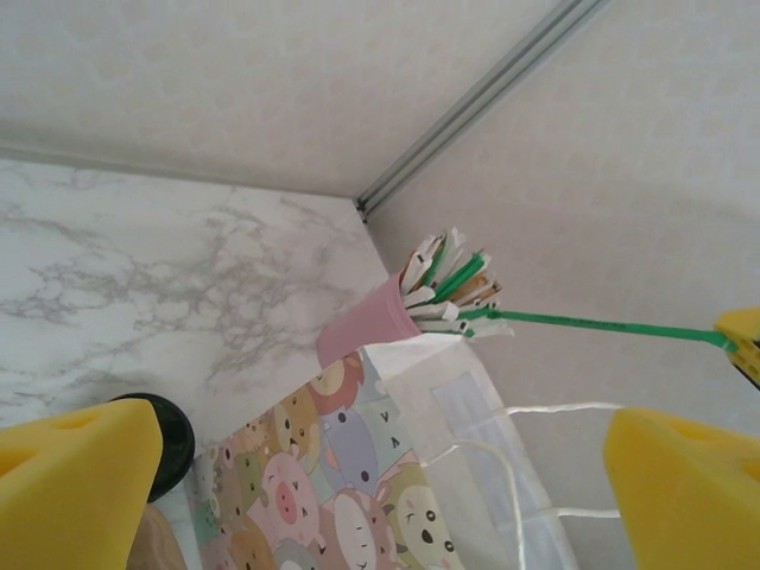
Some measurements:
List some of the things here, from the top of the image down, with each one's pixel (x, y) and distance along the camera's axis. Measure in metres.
pink cup: [381, 317], 0.539 m
black round lid: [178, 444], 0.386 m
animal print paper bag: [329, 477], 0.287 m

